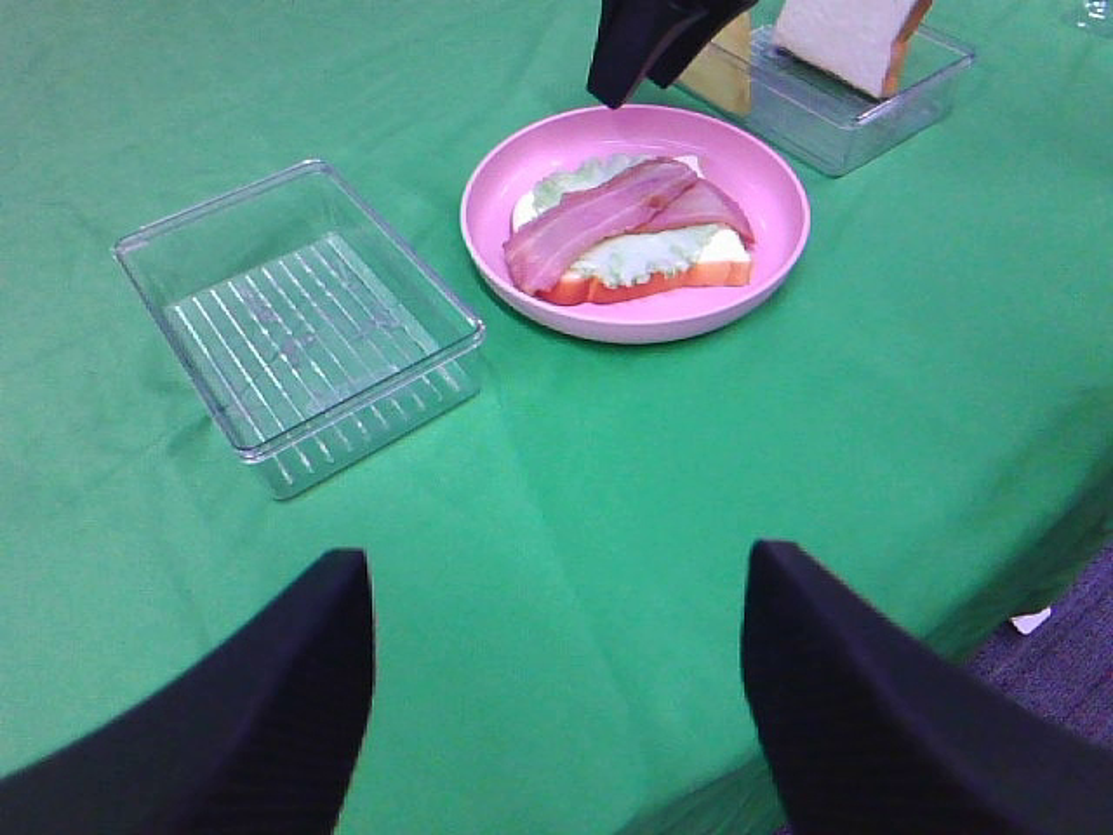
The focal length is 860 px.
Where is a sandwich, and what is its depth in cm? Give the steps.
Location: (623, 227)
Edge pixels: (507, 243), (741, 211)
Apparent size = √((741 - 507)² + (243 - 211)²) = 236 px
Actual size ≈ 14.4 cm
Distance from the camera = focal length · actual size / apparent size = 860 · 14.4 / 236 = 52.5 cm
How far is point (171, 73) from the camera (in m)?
0.702
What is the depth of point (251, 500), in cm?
43.0
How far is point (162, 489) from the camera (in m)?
0.435
